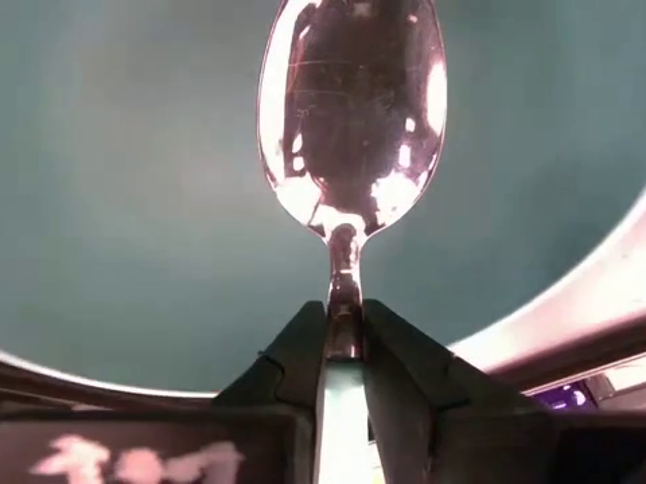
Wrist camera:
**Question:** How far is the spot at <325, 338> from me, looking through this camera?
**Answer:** 8.3 centimetres

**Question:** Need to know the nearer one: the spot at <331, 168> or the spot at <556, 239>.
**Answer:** the spot at <331, 168>

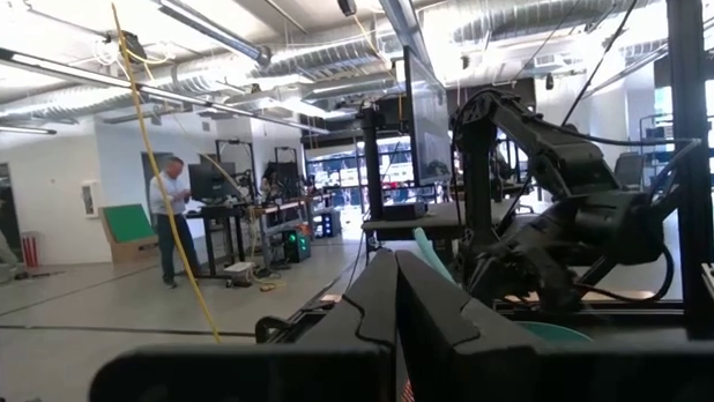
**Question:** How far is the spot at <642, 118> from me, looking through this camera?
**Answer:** 470.1 centimetres

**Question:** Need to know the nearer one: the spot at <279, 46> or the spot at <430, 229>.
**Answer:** the spot at <430, 229>

